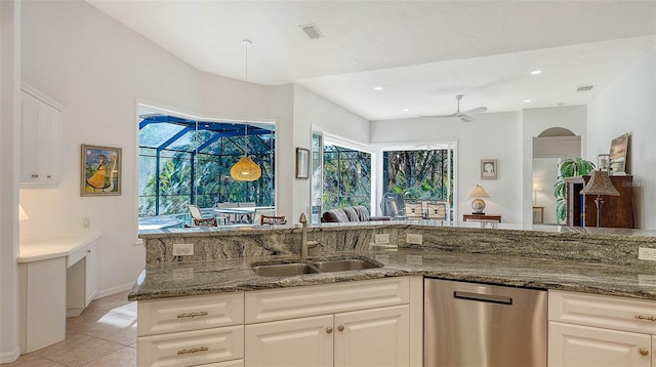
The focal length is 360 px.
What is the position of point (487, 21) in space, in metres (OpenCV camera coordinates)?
(1.53, -1.56, 3.46)

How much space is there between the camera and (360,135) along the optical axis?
8461mm

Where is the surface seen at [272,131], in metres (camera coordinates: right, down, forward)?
(-0.95, -0.88, 6.11)

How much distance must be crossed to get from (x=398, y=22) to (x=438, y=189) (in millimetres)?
5695

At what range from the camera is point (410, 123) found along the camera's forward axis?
340 inches

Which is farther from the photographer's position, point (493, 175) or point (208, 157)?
point (493, 175)

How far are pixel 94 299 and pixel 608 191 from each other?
18.7ft

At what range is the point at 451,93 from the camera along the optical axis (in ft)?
20.7

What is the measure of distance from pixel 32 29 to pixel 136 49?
1.15 meters

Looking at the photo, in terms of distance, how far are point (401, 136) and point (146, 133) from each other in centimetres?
559

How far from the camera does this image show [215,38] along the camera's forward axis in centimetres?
427

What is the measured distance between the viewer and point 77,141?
4016 mm

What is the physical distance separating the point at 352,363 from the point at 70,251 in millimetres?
2650

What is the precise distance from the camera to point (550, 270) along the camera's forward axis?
200cm

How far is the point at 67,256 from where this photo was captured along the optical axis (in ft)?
10.1

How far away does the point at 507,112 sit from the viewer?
7758 millimetres

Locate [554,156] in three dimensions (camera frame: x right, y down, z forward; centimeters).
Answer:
(463, -56, 736)

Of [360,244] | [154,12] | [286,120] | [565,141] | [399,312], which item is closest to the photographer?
[399,312]

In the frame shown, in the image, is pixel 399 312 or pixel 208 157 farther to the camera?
pixel 208 157

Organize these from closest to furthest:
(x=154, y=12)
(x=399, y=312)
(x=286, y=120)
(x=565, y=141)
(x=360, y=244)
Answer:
(x=399, y=312) → (x=360, y=244) → (x=154, y=12) → (x=286, y=120) → (x=565, y=141)

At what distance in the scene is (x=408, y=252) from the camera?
98.6 inches

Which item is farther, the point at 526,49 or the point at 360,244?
the point at 526,49

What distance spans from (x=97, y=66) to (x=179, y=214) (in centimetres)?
275
